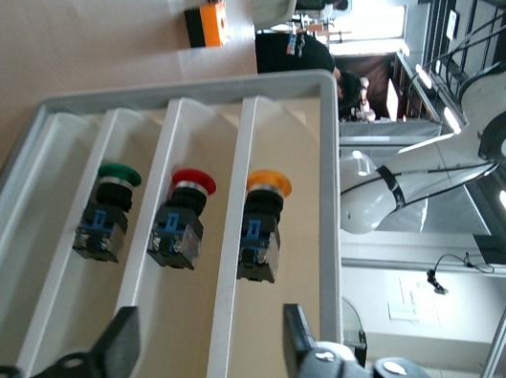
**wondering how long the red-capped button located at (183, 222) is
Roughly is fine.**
79 mm.

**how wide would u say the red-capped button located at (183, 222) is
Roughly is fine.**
36 mm.

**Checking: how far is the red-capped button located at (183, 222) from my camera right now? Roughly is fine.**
273 mm.

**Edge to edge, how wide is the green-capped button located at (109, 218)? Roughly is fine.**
32 mm.

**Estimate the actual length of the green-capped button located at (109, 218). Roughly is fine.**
78 mm.

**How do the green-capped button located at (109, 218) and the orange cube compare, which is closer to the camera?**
The green-capped button.

